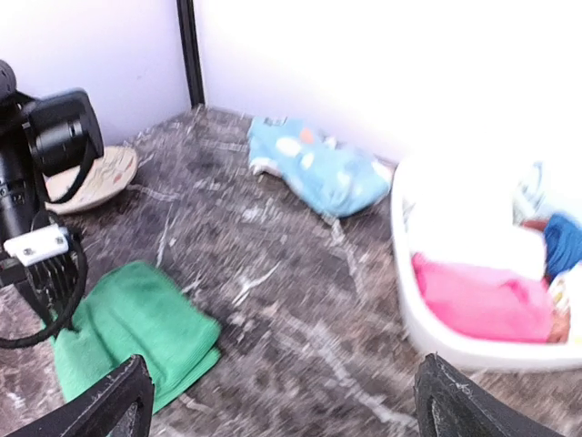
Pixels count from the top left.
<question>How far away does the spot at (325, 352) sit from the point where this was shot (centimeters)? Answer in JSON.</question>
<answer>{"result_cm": 27.0}</answer>
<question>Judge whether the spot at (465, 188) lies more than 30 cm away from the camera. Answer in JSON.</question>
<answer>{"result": true}</answer>
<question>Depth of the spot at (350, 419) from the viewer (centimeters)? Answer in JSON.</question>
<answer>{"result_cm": 22.0}</answer>
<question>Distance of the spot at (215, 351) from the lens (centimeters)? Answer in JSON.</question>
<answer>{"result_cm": 26.1}</answer>
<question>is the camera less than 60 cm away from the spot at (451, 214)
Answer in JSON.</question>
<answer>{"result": true}</answer>
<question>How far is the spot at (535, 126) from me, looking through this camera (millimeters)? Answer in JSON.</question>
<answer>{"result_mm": 334}</answer>
